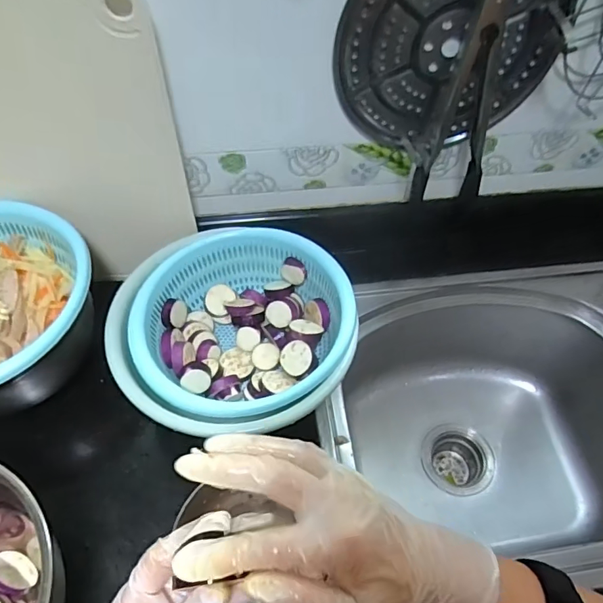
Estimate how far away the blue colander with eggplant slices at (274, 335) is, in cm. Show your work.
Edges: (125, 329), (358, 329)
Actual size ≈ 25.5 cm
Apparent size = 358 − 125 = 233 px
Focal length ≈ 490 px
Distance from the camera = focal length × actual size / apparent size = 490 × 25.5 / 233 = 53.6 cm
